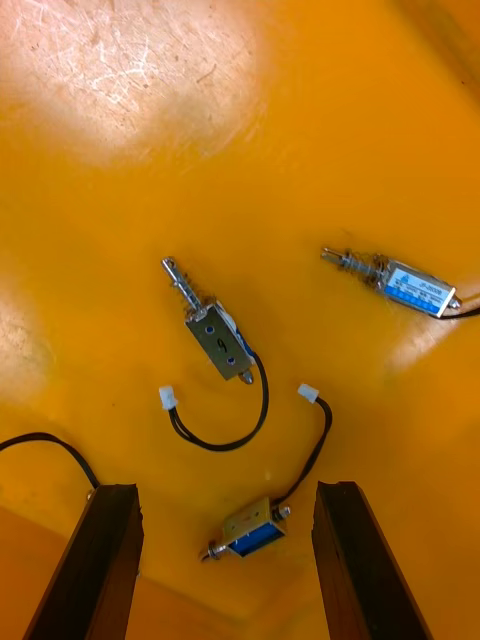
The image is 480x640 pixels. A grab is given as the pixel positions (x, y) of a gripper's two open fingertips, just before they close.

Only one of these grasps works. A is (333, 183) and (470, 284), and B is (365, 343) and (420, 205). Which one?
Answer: B

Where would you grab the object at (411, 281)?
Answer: [[356, 311], [401, 228]]

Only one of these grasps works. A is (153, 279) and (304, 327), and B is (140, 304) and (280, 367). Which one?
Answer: B

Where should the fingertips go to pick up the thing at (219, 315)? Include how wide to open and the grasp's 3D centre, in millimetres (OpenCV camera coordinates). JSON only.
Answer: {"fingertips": [[167, 333], [245, 285]], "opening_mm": 38, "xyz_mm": [-10, 0, 158]}

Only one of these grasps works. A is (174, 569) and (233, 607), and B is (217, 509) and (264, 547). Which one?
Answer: B

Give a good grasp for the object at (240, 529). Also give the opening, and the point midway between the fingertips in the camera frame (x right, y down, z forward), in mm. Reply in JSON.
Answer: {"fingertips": [[217, 503], [265, 550]], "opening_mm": 42, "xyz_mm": [6, 111, 200]}

